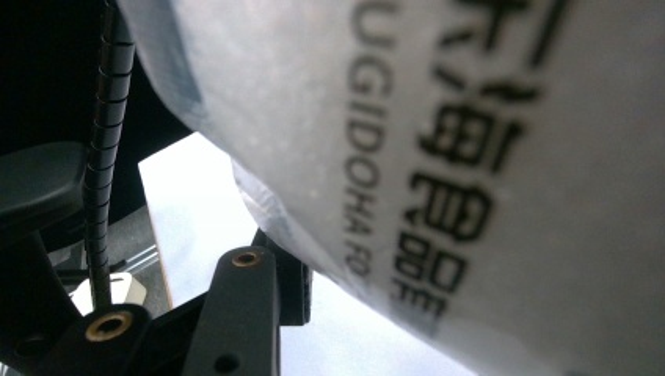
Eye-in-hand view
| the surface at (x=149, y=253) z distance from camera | 48.0 in |
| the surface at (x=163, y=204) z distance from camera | 12.8 in |
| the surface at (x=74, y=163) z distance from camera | 9.1 in |
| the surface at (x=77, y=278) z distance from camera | 46.1 in |
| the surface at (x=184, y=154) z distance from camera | 14.5 in |
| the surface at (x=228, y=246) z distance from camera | 10.5 in |
